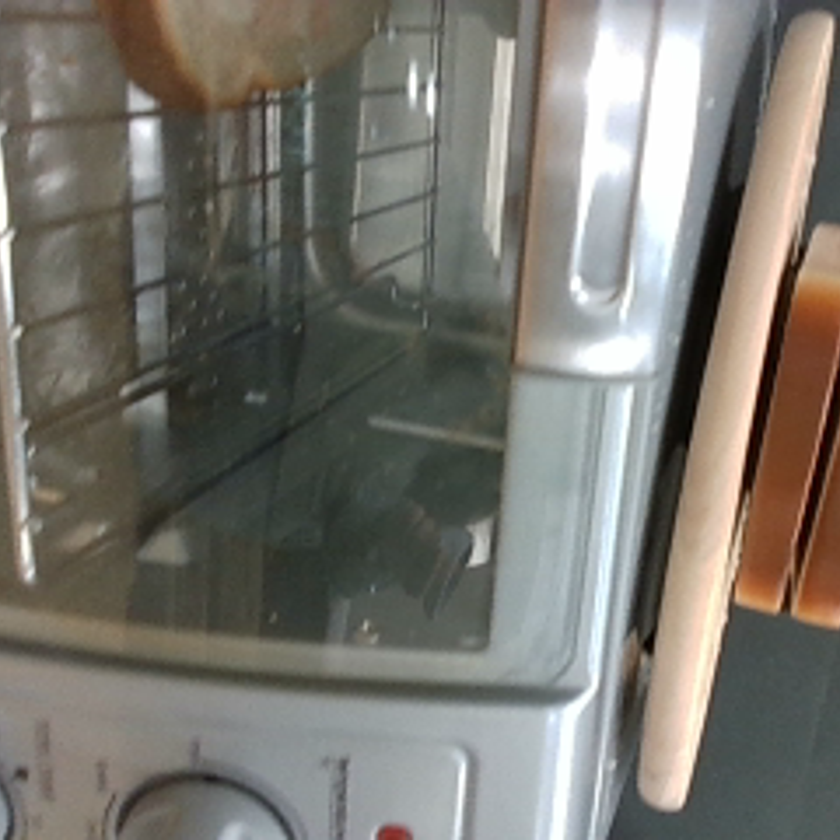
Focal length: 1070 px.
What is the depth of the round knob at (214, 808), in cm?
22.2
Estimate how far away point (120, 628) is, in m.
0.215
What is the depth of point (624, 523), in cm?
21.6
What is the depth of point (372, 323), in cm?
41.8
